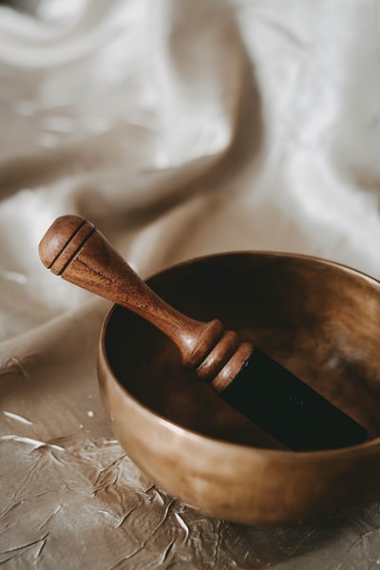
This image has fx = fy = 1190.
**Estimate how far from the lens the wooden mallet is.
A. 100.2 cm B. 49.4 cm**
B

